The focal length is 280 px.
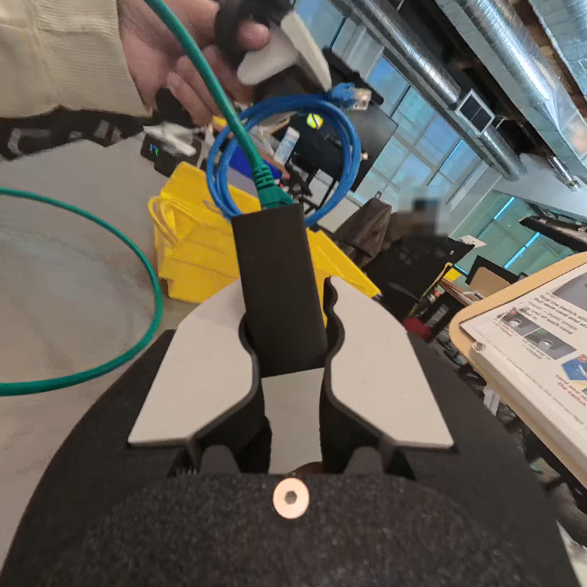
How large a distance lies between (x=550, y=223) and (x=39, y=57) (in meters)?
1.054

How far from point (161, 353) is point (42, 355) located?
6.95 inches

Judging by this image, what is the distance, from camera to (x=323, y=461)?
0.088 m

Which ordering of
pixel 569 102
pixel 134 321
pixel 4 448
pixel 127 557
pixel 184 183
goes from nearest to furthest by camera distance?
pixel 127 557 → pixel 4 448 → pixel 134 321 → pixel 184 183 → pixel 569 102

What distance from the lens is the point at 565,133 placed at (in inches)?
141.74

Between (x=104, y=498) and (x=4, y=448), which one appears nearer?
(x=104, y=498)

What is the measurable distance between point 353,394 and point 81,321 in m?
0.251

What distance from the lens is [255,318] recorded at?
92mm

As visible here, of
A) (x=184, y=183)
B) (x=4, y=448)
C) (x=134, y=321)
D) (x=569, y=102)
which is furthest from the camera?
(x=569, y=102)

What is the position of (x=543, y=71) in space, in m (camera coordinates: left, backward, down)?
(-2.661, -3.091, -2.341)

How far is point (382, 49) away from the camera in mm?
4270

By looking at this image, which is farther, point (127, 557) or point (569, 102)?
point (569, 102)

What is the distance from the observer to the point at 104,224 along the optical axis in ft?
1.079

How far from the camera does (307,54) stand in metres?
0.216

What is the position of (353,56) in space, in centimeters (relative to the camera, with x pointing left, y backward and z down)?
(-88.3, -425.1, -342.2)

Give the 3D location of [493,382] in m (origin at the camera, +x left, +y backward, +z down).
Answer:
(-0.224, -0.314, 0.100)

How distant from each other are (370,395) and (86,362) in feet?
0.726

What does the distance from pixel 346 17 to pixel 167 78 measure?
5.550m

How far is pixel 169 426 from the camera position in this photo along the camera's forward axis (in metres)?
0.064

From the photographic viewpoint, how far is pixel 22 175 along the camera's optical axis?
362 millimetres

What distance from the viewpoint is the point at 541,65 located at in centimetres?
305.4

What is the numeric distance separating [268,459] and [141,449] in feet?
0.624

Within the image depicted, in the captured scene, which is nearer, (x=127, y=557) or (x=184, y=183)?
(x=127, y=557)
